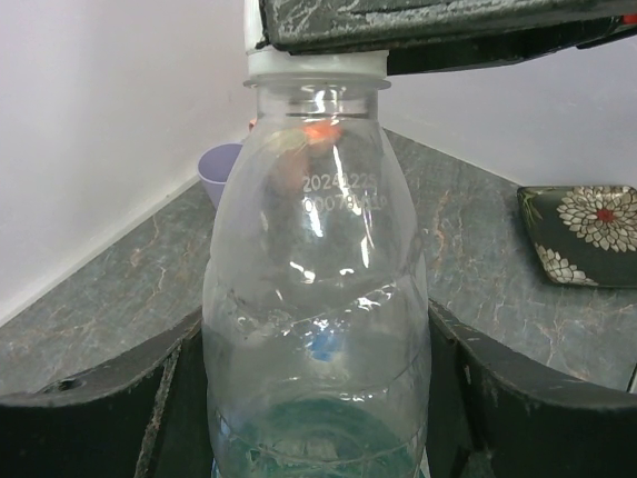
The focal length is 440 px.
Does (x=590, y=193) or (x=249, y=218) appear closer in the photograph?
(x=249, y=218)

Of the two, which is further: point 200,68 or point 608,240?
point 200,68

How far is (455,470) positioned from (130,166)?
705 millimetres

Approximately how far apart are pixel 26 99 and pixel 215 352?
0.587m

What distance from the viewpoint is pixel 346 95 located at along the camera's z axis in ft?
0.294

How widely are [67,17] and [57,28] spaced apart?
18mm

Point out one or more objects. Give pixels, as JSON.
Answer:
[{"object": "lilac cup", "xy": [219, 172]}, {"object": "clear bottle", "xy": [317, 315]}]

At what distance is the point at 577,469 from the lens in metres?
0.055

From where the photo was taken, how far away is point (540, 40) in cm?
12.9

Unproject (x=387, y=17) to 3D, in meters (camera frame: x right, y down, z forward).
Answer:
(0.012, -0.039, 0.076)

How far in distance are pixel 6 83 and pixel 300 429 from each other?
0.603 m

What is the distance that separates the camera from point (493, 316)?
0.574 meters

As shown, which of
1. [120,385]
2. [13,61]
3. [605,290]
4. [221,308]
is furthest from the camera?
[605,290]

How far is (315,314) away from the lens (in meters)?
0.087

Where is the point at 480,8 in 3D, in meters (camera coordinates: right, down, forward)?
(0.027, -0.039, 0.073)

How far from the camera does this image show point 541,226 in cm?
65.0

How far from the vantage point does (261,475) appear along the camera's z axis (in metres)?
0.094

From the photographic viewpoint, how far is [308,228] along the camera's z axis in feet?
0.288
